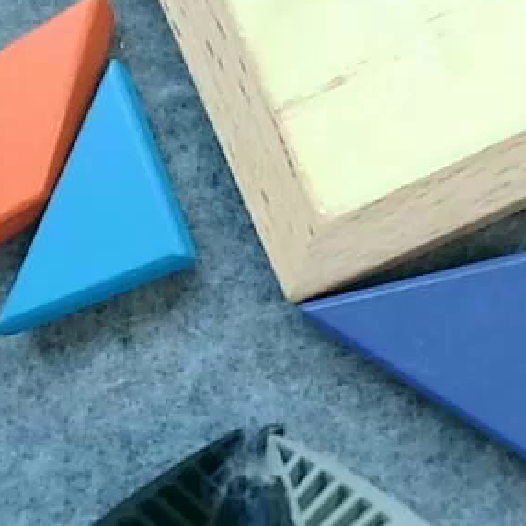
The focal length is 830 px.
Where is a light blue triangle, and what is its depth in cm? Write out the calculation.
Pixel: (100, 212)
Opposite edges: (52, 194), (196, 256)
Span in pixels = √((196 − 52)² + (256 − 194)²) = 157 px
Real span ≈ 2.6 cm
Depth = focal length × real span ÷ span in pixels = 830 × 2.6 ÷ 157 = 13.7 cm
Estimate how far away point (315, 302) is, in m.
0.126
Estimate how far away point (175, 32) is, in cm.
13.7
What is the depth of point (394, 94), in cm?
13.0
